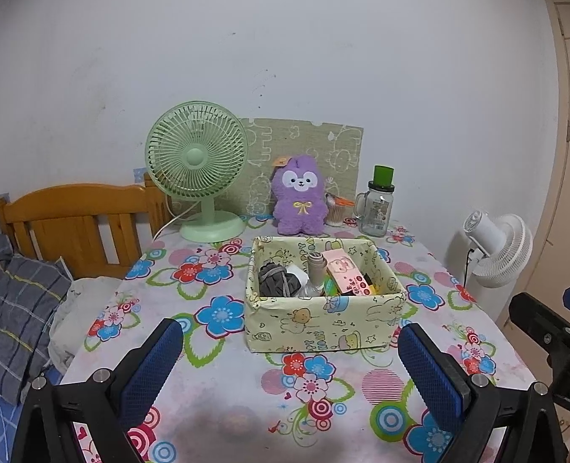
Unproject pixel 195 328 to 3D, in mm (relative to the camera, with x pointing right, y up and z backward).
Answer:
(-133, -143, -351)

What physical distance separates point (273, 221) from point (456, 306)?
0.524 metres

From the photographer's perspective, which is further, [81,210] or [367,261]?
[81,210]

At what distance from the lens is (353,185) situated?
0.769m

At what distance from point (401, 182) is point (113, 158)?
922mm

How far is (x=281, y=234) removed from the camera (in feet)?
2.179

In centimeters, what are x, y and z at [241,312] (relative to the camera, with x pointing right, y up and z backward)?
(-6.8, -12.7, -39.0)

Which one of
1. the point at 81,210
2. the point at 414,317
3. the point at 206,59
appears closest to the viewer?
the point at 414,317

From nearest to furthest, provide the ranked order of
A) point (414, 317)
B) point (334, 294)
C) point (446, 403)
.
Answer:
point (446, 403)
point (334, 294)
point (414, 317)

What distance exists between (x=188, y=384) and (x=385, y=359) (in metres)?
0.264

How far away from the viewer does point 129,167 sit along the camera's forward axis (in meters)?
0.683

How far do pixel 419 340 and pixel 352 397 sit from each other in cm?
22.6

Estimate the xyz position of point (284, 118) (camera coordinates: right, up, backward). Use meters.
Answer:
(-0.002, 0.316, -0.677)

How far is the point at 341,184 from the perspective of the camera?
2.515ft

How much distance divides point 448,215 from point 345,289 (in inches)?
29.77

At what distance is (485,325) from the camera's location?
0.352 meters

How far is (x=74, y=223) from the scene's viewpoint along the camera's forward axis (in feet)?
2.283

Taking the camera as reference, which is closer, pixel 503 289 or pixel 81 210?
pixel 81 210

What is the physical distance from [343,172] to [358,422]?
2.178 feet

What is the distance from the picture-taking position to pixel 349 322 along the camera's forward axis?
0.294 meters

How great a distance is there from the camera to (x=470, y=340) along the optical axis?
1.059ft

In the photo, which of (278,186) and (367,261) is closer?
(367,261)

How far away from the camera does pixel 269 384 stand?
0.272 metres
